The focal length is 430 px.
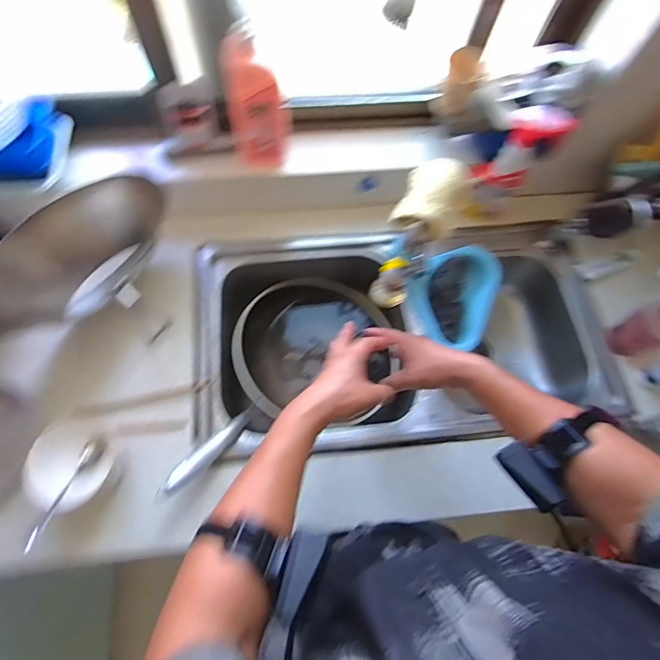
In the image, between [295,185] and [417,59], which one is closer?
[417,59]

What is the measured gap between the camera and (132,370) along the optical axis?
0.765 metres

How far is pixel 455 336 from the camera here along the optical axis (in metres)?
0.847

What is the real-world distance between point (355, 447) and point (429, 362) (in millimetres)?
253

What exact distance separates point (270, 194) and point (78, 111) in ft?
1.163

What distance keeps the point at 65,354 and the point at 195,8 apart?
22.87 inches

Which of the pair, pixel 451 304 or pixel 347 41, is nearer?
pixel 347 41

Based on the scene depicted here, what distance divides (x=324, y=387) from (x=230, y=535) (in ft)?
0.571

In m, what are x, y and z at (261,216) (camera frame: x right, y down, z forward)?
(-0.142, -0.236, 0.869)

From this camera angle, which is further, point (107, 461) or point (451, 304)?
point (451, 304)

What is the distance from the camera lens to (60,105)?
0.688 metres

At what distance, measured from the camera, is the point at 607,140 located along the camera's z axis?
80.6 centimetres

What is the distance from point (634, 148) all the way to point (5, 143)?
3.640 ft

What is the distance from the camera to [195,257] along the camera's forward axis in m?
0.837

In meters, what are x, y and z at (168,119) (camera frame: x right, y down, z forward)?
(-0.285, -0.372, 0.728)

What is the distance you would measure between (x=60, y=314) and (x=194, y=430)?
27.6 centimetres

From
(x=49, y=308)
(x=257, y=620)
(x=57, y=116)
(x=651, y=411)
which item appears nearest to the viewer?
(x=257, y=620)

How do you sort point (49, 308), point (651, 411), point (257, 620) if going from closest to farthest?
point (257, 620), point (49, 308), point (651, 411)

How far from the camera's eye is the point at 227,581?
0.353 m

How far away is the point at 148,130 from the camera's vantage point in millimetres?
730

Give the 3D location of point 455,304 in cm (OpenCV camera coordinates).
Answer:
(24.9, -5.3, 86.3)

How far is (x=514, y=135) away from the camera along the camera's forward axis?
70.2cm

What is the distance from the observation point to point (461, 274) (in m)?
0.872
